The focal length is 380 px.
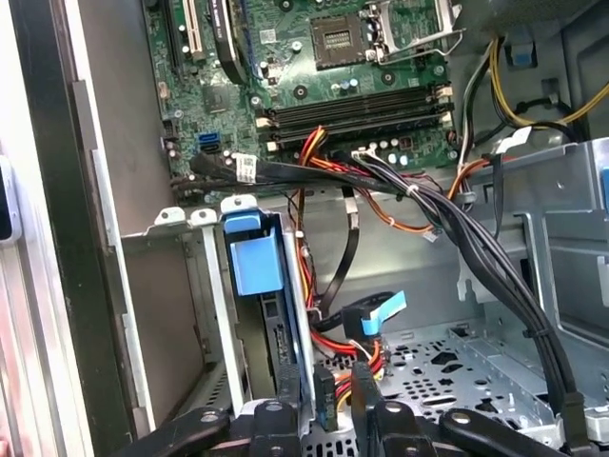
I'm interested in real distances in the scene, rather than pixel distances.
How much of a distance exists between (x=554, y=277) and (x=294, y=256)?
0.517 feet

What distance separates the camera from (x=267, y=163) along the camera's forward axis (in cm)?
24.7

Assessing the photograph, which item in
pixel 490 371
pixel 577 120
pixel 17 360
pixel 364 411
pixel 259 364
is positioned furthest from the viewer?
pixel 17 360

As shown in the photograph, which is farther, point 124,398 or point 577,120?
point 577,120

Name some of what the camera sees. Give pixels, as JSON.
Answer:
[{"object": "wire connector", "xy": [324, 386]}]

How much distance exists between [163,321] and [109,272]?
0.099 metres

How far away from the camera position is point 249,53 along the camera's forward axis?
11.84 inches

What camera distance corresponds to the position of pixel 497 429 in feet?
0.329

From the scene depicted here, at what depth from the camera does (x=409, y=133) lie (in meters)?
0.318

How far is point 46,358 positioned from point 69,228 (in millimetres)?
255

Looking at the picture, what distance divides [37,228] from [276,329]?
28.0 cm

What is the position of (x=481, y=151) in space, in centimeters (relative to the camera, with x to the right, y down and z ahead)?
(15.5, -7.0, 32.7)

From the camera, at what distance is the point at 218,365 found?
33.9cm

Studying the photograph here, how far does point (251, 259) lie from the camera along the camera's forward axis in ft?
0.599

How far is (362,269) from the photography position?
34.0 centimetres

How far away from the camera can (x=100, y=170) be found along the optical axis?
171mm

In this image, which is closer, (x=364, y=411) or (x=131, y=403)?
(x=364, y=411)

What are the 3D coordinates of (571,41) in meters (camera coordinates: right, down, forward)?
(0.228, -0.162, 0.317)
